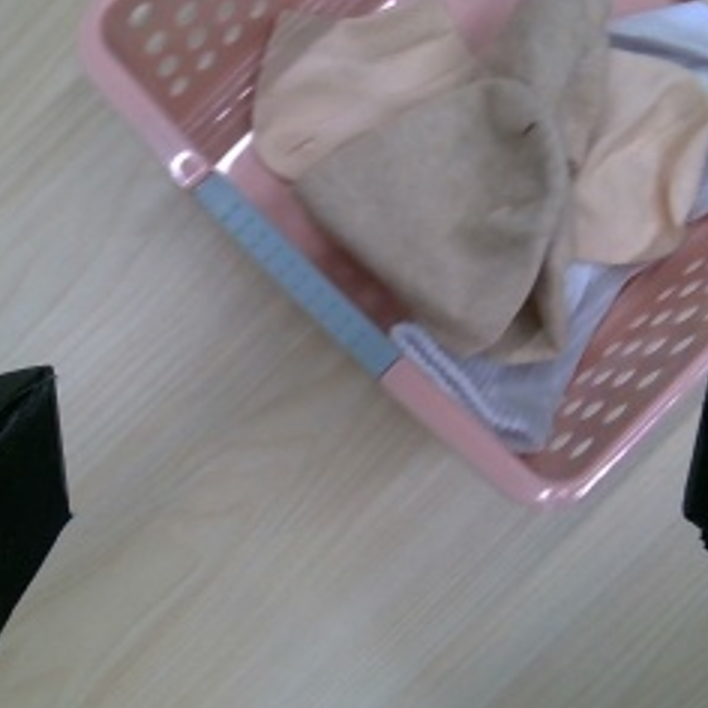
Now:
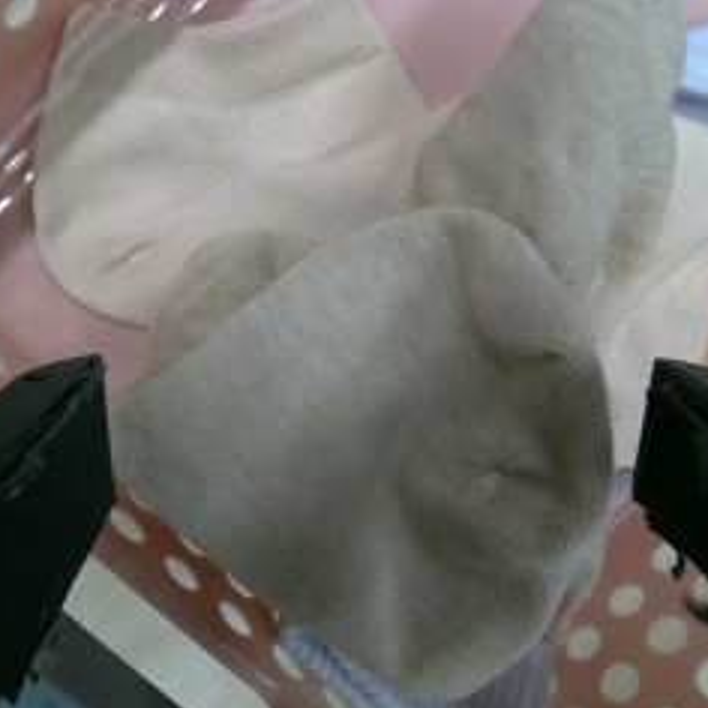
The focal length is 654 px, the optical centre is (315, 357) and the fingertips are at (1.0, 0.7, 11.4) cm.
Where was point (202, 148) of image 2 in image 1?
[347, 85]
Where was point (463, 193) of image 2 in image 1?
[491, 74]
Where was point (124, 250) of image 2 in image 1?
[299, 141]
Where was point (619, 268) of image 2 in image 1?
[582, 116]
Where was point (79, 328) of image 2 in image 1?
[266, 185]
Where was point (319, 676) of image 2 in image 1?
[413, 359]
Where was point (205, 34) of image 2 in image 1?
[351, 22]
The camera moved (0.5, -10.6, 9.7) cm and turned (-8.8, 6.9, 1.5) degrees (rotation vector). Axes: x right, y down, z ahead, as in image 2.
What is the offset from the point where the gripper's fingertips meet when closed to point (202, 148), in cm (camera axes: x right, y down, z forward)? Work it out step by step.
Match in image 1: (347, 85)
Lens distortion: small
With the camera's turn undone = (347, 85) rotated by (8.8, -6.9, -1.5) degrees = (258, -43)
Shift in y = -43 - 148 = -191 px
Pixels from centre = -43 - 357 = -400 px
Depth = (focal length * move down - pixels from centre * move ahead) / shift = (654 * (-10.6) - (-400) * 9.7) / (-191) = (-6932.4 - (-3880)) / (-191) = -3052.4 / (-191) = 16.0 cm
Right of the camera = (x - centre x) * depth / focal length = (202 - 315) * 16.0 / 654 = -2.8 cm
Down from the camera = (y - centre y) * depth / focal length = (148 - 357) * 16.0 / 654 = -5.1 cm
From the fingertips = (right, down, depth) - fingertips = (-2.8, -5.1, 16.0) - (1.0, 0.7, 11.4) = (-3.8, -5.8, 4.6) cm
If I closed now, would that point be between the fingertips? no
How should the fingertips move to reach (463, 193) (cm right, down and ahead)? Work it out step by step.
Match in image 1: (491, 74)
Lens distortion: small
With the camera's turn undone = (491, 74) rotated by (8.8, -6.9, -1.5) degrees = (411, -50)
Shift in y = -50 - 193 = -243 px
Pixels from centre = -50 - 357 = -407 px
Depth = (focal length * move down - pixels from centre * move ahead) / shift = (654 * (-10.6) - (-407) * 9.7) / (-243) = (-6932.4 - (-3947.9)) / (-243) = -2984.5 / (-243) = 12.3 cm
Right of the camera = (x - centre x) * depth / focal length = (463 - 315) * 12.3 / 654 = 2.8 cm
Down from the camera = (y - centre y) * depth / focal length = (193 - 357) * 12.3 / 654 = -3.1 cm
From the fingertips = (right, down, depth) - fingertips = (2.8, -3.1, 12.3) - (1.0, 0.7, 11.4) = (1.8, -3.8, 0.9) cm
If I closed now, would that point be between the fingertips? no
